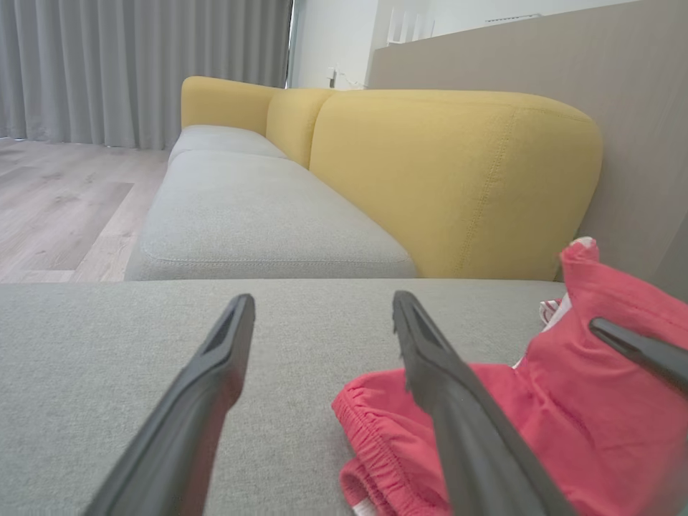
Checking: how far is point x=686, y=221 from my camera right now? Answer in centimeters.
64.4 cm.
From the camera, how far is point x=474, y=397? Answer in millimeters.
71 mm.
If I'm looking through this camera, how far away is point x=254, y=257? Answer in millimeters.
613 mm.
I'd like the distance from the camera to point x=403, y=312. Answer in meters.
0.096 m.
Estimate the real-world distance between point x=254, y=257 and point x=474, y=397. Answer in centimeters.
57.4 cm.
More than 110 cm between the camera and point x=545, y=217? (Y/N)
N.
